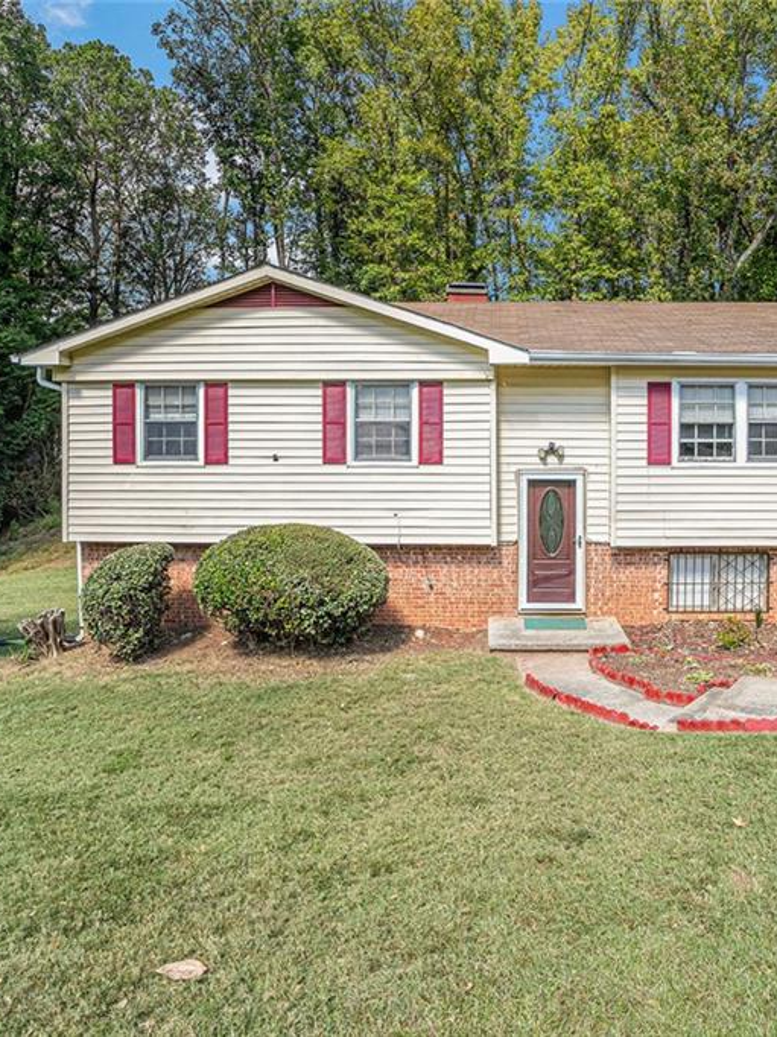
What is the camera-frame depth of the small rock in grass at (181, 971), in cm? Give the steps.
Edges: (157, 974), (205, 964)
Real size across the view: about 22.2 cm
Size in pixels = sqrt((205 - 157)^2 + (974 - 964)^2) = 49 px
Focal length: about 710 px
Depth = focal length * real size / size in pixels = 710 * 22.2 / 49 = 321.7 cm
